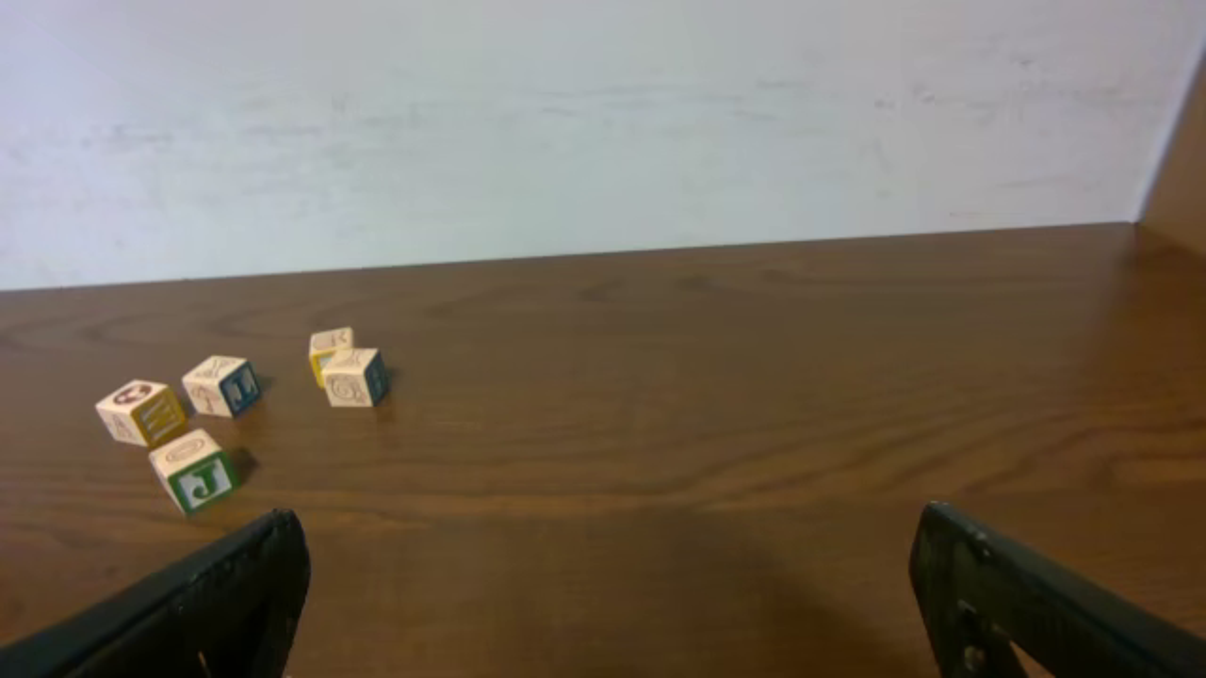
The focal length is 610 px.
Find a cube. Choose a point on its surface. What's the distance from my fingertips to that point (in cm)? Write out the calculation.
Where the fingertips would meet: pixel (596, 561), depth ≈ 9.5 cm
Cube: pixel (140, 411), depth ≈ 37.7 cm
Forward = object depth − fingertip depth = 37.7 − 9.5 = 28.2 cm
Right of the fingertips ≈ -28.4 cm
Down from the fingertips ≈ 1.2 cm
Distance = √(forward² + right² + down²) = √(28.2² + (-28.4)² + 1.2²) = 40.0 cm
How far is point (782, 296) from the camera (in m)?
0.524
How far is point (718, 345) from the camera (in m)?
0.460
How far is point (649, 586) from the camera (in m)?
0.284
